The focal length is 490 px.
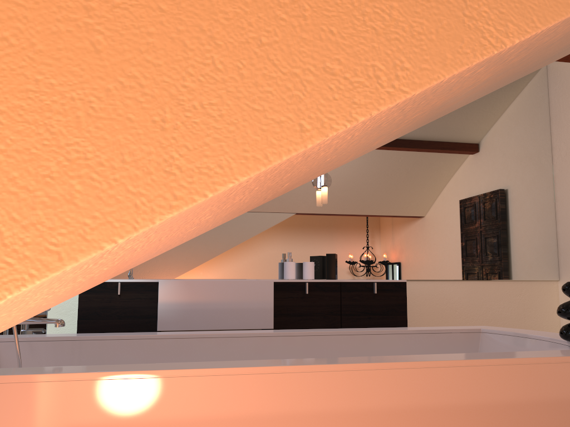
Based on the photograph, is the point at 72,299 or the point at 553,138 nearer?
the point at 72,299

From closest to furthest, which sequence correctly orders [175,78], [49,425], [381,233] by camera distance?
[175,78], [49,425], [381,233]

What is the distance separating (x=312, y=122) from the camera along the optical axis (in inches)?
13.2

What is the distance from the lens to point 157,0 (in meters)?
0.33

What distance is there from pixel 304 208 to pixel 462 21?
114 inches

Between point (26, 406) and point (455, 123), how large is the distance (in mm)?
3289

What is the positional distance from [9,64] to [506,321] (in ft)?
12.2

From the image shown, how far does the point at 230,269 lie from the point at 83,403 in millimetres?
2030

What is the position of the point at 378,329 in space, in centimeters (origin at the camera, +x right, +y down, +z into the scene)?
(38, 40, 203)

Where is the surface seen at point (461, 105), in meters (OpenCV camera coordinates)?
(0.31, -0.22, 0.87)

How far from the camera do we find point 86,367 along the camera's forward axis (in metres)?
1.18

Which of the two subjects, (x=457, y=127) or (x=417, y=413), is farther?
(x=457, y=127)

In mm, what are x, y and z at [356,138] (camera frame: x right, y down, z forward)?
(64, -84, 439)

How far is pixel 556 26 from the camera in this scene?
406 mm

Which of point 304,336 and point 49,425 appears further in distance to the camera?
point 304,336

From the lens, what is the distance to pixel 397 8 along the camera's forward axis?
1.18 feet

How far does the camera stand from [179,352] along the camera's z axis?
1840 millimetres

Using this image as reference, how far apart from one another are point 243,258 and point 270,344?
4.27 feet

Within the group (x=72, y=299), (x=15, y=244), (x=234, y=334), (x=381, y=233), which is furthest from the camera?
(x=381, y=233)

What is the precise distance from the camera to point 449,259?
11.3ft

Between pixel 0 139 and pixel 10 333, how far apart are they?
4118 millimetres

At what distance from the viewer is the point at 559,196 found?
361cm

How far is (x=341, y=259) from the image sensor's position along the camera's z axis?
3.28m
